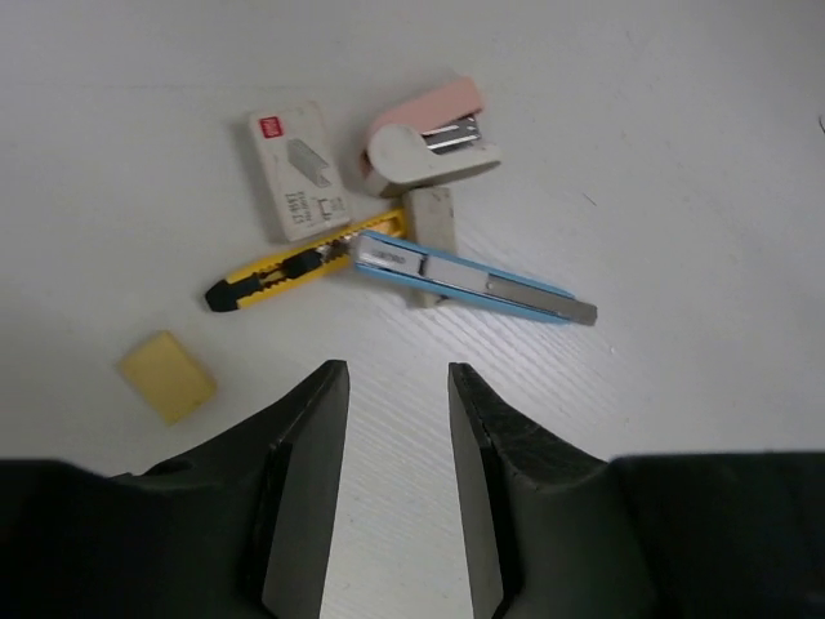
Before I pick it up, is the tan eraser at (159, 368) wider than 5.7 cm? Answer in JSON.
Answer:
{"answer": false}
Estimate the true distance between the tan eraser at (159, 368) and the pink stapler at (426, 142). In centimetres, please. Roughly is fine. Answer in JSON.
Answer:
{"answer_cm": 14}
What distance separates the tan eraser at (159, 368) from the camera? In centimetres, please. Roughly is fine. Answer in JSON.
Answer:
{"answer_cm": 20}
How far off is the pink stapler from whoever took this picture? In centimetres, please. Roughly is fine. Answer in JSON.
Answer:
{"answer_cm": 22}
